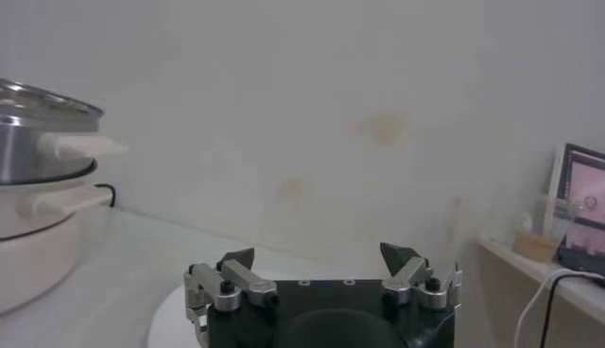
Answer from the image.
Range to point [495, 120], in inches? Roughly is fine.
about 25 in
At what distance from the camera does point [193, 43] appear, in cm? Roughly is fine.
about 62 cm
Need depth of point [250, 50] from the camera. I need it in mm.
about 617 mm
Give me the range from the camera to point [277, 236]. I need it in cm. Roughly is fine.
about 69 cm
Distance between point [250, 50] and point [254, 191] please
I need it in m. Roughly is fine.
about 0.29 m
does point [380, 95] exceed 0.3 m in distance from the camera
yes
